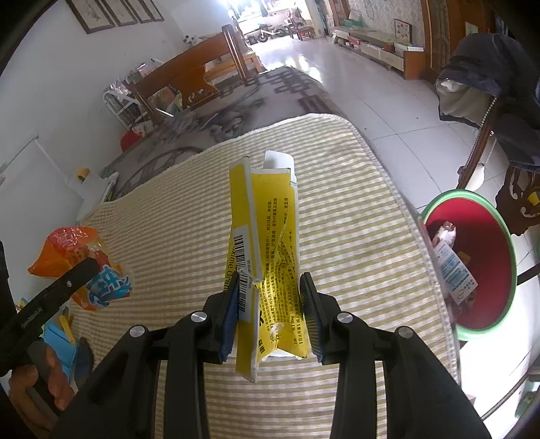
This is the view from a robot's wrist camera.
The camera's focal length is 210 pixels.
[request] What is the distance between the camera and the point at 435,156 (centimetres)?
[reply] 98.7 cm
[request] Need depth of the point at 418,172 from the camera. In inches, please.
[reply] 38.8 in
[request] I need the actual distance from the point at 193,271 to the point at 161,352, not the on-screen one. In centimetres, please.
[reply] 20.3 cm
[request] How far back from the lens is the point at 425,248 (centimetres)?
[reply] 17.0 cm
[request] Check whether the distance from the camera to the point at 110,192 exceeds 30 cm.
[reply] Yes
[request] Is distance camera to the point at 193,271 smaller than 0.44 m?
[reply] Yes
